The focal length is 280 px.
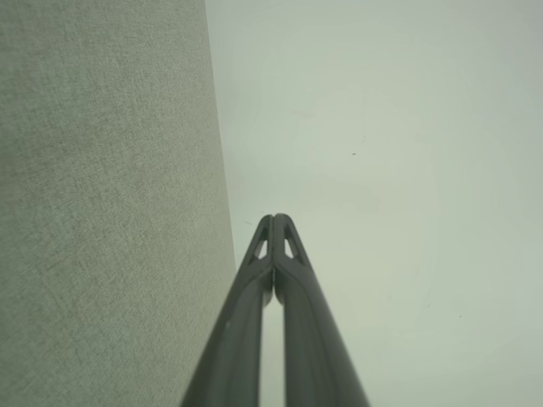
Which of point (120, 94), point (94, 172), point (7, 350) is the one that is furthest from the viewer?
point (120, 94)

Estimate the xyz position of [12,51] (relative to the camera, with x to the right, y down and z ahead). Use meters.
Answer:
(-0.127, -0.075, 0.129)

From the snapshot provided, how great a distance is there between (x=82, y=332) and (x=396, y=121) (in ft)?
1.76

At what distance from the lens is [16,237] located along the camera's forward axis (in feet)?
0.42

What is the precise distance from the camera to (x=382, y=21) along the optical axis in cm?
46.1

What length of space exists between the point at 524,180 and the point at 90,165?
2.235ft

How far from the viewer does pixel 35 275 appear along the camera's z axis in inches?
5.44

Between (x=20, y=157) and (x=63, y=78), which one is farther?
(x=63, y=78)

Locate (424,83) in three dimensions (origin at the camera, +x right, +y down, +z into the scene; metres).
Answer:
(0.266, -0.208, 0.478)

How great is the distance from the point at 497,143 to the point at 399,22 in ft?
0.91

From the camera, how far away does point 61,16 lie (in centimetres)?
15.7

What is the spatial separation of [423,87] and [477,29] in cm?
11.4

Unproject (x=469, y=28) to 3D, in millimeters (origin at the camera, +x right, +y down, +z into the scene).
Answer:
(323, -286, 441)

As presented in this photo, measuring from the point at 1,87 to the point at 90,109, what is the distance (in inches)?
2.14

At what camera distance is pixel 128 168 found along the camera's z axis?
0.21 m

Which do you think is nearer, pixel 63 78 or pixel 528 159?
pixel 63 78

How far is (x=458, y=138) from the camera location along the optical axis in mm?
497

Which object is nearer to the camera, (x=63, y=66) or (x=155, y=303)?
(x=63, y=66)

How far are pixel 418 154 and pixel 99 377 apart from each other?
0.56 m

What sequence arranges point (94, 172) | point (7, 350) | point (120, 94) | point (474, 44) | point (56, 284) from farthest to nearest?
1. point (474, 44)
2. point (120, 94)
3. point (94, 172)
4. point (56, 284)
5. point (7, 350)

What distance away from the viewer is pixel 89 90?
17.7 cm

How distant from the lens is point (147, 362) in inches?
9.02

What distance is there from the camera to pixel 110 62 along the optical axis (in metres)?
0.20
